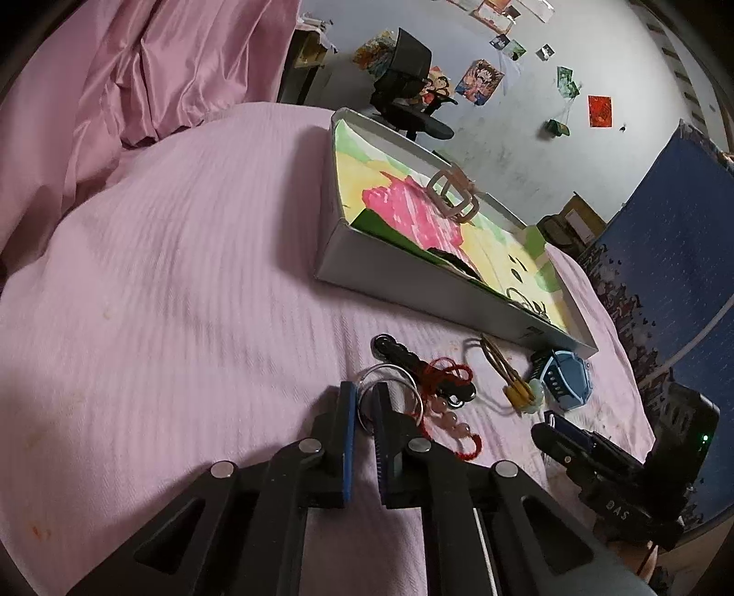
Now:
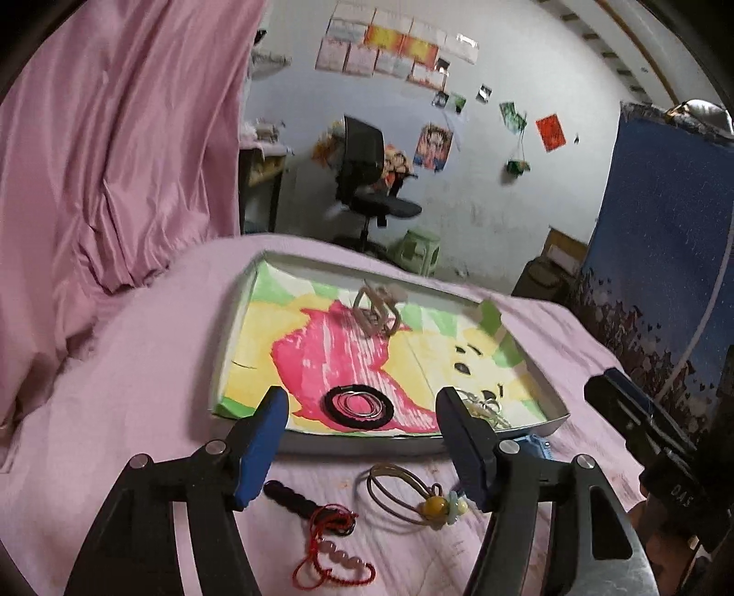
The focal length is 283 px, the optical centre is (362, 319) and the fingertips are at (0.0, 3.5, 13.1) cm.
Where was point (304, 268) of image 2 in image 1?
[381, 138]
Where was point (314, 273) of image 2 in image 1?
[389, 145]
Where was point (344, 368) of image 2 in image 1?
[430, 234]
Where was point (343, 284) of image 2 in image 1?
[413, 165]
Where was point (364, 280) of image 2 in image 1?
[438, 167]
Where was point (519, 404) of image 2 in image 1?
[558, 325]
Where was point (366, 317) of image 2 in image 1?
[441, 199]
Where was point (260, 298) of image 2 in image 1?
[341, 150]
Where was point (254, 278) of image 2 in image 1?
[335, 130]
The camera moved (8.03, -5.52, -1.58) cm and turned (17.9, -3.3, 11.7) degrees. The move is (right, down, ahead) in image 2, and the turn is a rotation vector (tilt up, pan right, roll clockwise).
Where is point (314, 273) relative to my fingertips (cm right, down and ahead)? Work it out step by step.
Same point in image 1: (389, 145)
Lens distortion: significant, but it mostly cancels in the depth
With the camera's turn undone = (389, 145) rotated by (-17.9, 3.3, -11.7) degrees = (378, 246)
Shift in x = 378 - 314 = 64 px
Pixels from centre = 378 - 362 = 16 px
Depth = (focal length * move right - pixels from centre * move ahead) / shift = (283 * 8.03 - 16 * (-1.58)) / 64 = (2272.49 - (-25.28)) / 64 = 2297.77 / 64 = 35.9 cm
Right of the camera: about -6.3 cm
Down from the camera: about -6.0 cm
Offset = (right, down, depth) - fingertips = (-6.3, -6.0, 35.9) - (0.0, 3.5, 13.1) = (-6.3, -9.5, 22.8) cm
If I closed now, would that point be between the fingertips? no
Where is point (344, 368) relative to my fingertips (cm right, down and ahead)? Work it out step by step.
Same point in image 1: (430, 234)
Lens distortion: small
With the camera's turn undone = (430, 234) rotated by (-17.9, 3.3, -11.7) degrees = (434, 311)
Shift in x = 434 - 344 = 90 px
Pixels from centre = 434 - 362 = 72 px
Depth = (focal length * move right - pixels from centre * move ahead) / shift = (283 * 8.03 - 72 * (-1.58)) / 90 = (2272.49 - (-113.76)) / 90 = 2386.25 / 90 = 26.5 cm
Right of the camera = (x - centre x) * depth / focal length = (344 - 362) * 26.5 / 283 = -1.7 cm
Down from the camera = (y - centre y) * depth / focal length = (368 - 319) * 26.5 / 283 = 4.6 cm
Offset = (right, down, depth) - fingertips = (-1.7, 4.6, 26.5) - (0.0, 3.5, 13.1) = (-1.7, 1.1, 13.4) cm
If I closed now, would that point be between the fingertips? no
